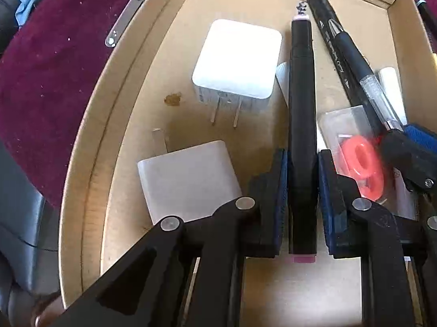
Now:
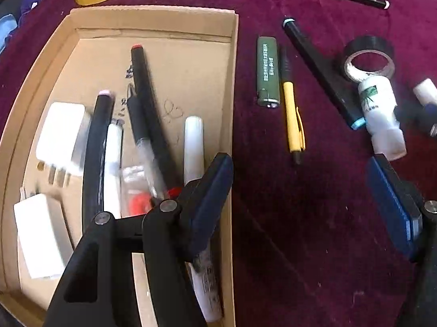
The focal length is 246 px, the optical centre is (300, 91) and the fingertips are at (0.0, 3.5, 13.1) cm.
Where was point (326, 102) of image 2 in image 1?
out of view
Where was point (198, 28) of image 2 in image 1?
out of view
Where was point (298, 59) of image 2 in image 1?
[431, 36]
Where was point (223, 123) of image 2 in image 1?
[402, 79]
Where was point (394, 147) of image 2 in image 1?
out of view
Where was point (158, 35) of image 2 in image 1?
out of view
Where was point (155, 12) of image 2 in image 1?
out of view
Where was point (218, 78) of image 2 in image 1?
[388, 39]
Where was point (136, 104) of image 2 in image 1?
[349, 41]
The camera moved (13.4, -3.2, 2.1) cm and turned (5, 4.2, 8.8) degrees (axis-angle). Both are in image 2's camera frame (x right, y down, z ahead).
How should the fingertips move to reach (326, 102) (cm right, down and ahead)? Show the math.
Same point in image 1: out of view, so can't triangulate
Estimated depth ≈ 24.0 cm
Right of the camera = (x − centre x) × depth ÷ focal length = (326 − 300) × 24.0 ÷ 246 = 2.5 cm
Down from the camera = (y − centre y) × depth ÷ focal length = (102 − 91) × 24.0 ÷ 246 = 1.1 cm
From the fingertips = (right, down, depth) − fingertips = (2.5, 1.1, 24.0) − (0.0, 3.5, 13.1) = (2.5, -2.4, 10.9) cm
Is that point where the fingertips would close? no
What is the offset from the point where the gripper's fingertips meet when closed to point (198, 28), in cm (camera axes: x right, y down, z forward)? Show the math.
Same point in image 1: out of view, so can't triangulate
Estimated depth ≈ 21.8 cm
Right of the camera ≈ -9.9 cm
Down from the camera ≈ -6.1 cm
From the fingertips = (right, down, depth) − fingertips = (-9.9, -6.1, 21.8) − (0.0, 3.5, 13.1) = (-9.9, -9.6, 8.7) cm
Is that point where the fingertips would close? no
